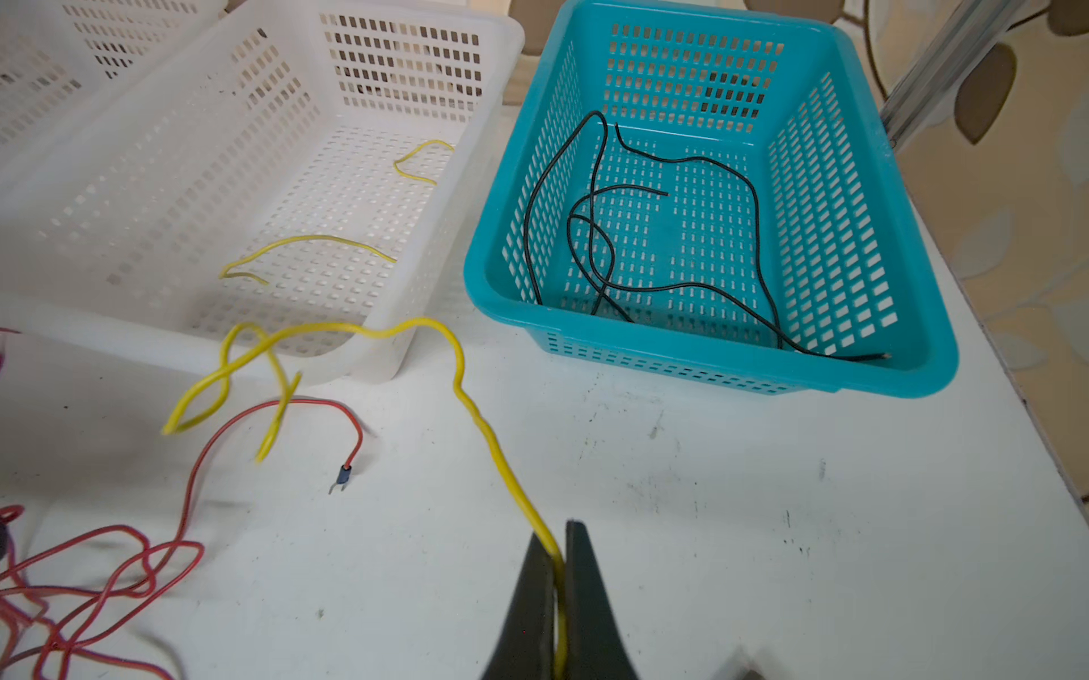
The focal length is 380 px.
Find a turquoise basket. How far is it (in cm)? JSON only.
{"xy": [706, 364], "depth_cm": 19.0}
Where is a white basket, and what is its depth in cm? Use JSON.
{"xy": [176, 347], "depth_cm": 18.7}
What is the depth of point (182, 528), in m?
0.241
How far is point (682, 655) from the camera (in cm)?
21.8
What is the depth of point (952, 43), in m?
0.399
